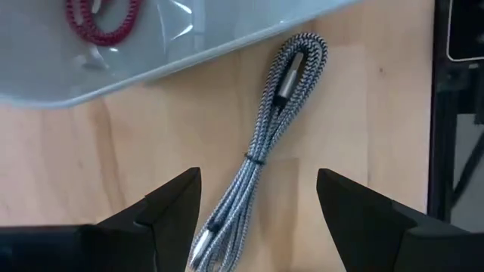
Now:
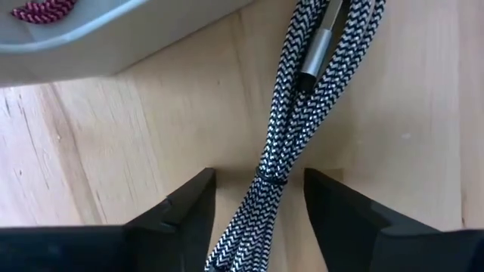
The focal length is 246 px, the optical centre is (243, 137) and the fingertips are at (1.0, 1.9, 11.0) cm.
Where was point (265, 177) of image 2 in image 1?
[252, 159]
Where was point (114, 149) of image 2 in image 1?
[140, 137]
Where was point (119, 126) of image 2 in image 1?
[147, 121]
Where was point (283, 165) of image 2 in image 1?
[264, 152]
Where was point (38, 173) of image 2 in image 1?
[76, 153]
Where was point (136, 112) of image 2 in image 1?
[160, 112]
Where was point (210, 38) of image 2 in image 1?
[219, 65]
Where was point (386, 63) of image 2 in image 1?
[328, 89]
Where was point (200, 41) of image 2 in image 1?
[211, 66]
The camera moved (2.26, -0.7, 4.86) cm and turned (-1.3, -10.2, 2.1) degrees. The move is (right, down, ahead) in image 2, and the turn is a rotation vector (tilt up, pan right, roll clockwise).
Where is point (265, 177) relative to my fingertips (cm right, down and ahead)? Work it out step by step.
Same point in image 1: (252, 159)
Lens distortion: small
Corrected for the turn = (252, 159) rotated by (1.3, 10.2, -2.1) degrees = (297, 153)
Shift in x = 297 − 265 = 32 px
Pixels from centre = 297 − 243 = 54 px
Depth = (focal length × move right − pixels from centre × move ahead) / shift = (246 × 2.26 − 54 × 4.86) / 32 = (555.96 − 262.44) / 32 = 293.52 / 32 = 9.2 cm
Right of the camera = (x − centre x) × depth / focal length = (265 − 243) × 9.2 / 246 = 0.8 cm
Down from the camera = (y − centre y) × depth / focal length = (177 − 137) × 9.2 / 246 = 1.5 cm
From the fingertips = (right, down, depth) − fingertips = (0.8, 1.5, 9.2) − (1.0, 1.9, 11.0) = (-0.2, -0.4, -1.8) cm
Between the fingers? yes
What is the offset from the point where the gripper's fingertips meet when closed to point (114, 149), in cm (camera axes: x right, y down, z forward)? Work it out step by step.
Same point in image 1: (140, 137)
Lens distortion: small
Corrected for the turn = (140, 137) rotated by (1.3, 10.2, -2.1) degrees = (188, 134)
Shift in x = 188 − 114 = 74 px
Pixels from centre = 188 − 243 = -55 px
Depth = (focal length × move right − pixels from centre × move ahead) / shift = (246 × 2.26 − (-55) × 4.86) / 74 = (555.96 − (-267.3)) / 74 = 823.26 / 74 = 11.1 cm
Right of the camera = (x − centre x) × depth / focal length = (114 − 243) × 11.1 / 246 = -5.8 cm
Down from the camera = (y − centre y) × depth / focal length = (149 − 137) × 11.1 / 246 = 0.5 cm
From the fingertips = (right, down, depth) − fingertips = (-5.8, 0.5, 11.1) − (1.0, 1.9, 11.0) = (-6.8, -1.4, 0.1) cm
Between the fingers? no
